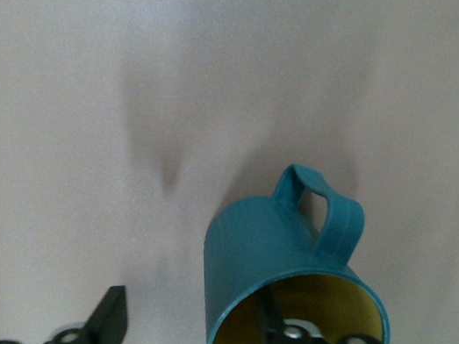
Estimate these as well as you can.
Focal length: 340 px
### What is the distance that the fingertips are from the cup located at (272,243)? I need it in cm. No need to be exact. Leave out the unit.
5

